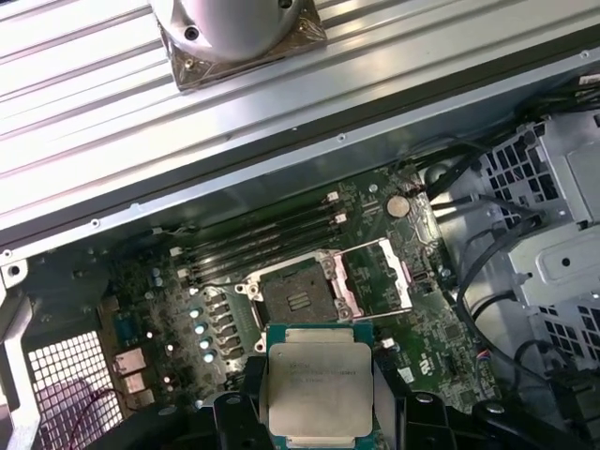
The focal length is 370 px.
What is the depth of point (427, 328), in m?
0.333
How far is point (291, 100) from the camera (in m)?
0.375
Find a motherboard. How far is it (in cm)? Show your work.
Position in the image: (347, 252)
Endpoints: (115, 377), (455, 281)
Span in pixels = √((455 − 115)² + (377 − 281)²) = 353 px
True span ≈ 30.4 cm
Distance = focal length × true span ÷ span in pixels = 370 × 30.4 ÷ 353 = 31.9 cm
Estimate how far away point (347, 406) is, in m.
0.151
